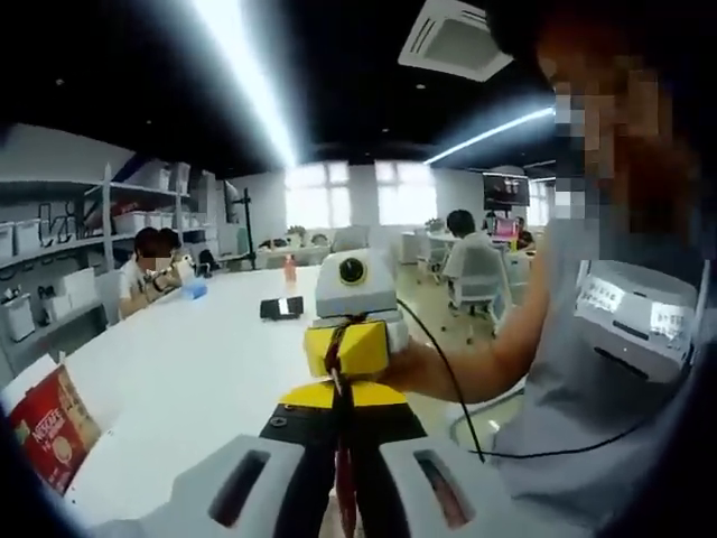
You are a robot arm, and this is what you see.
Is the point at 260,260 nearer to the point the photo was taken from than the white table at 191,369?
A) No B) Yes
A) No
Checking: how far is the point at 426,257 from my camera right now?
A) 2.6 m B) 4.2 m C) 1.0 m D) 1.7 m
B) 4.2 m
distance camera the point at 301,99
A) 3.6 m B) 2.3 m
B) 2.3 m
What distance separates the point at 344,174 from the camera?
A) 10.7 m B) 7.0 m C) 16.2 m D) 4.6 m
D) 4.6 m
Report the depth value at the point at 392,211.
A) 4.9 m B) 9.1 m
A) 4.9 m
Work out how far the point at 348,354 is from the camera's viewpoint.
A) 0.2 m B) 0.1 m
B) 0.1 m
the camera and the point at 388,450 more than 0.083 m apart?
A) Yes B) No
B) No
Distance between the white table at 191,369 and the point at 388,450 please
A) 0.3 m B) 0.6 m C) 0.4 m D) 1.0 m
B) 0.6 m
